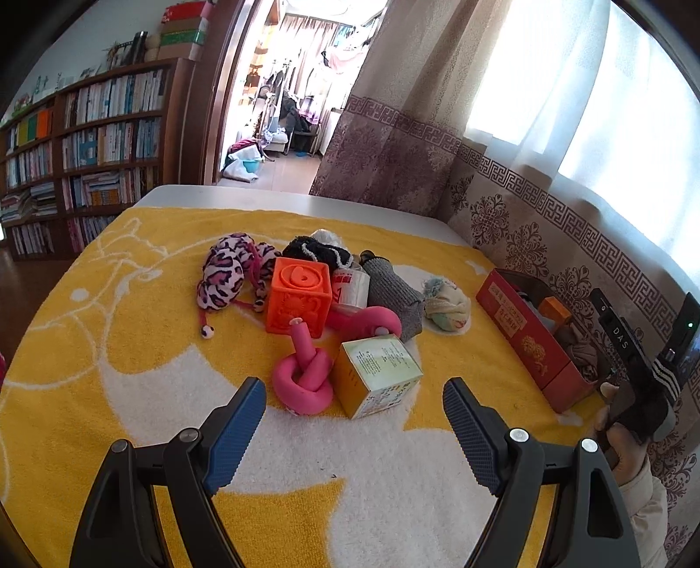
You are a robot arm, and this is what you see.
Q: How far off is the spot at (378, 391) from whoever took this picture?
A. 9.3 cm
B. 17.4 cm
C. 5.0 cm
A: B. 17.4 cm
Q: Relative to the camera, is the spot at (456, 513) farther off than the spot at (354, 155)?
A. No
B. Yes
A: A. No
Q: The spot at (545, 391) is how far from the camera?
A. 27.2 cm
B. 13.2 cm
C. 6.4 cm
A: A. 27.2 cm
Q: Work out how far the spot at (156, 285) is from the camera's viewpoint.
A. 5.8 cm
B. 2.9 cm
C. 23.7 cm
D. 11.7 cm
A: C. 23.7 cm
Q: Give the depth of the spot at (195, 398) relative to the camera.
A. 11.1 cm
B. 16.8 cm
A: B. 16.8 cm
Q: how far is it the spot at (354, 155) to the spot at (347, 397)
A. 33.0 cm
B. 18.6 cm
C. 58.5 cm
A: C. 58.5 cm
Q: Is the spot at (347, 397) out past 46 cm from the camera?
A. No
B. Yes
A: A. No
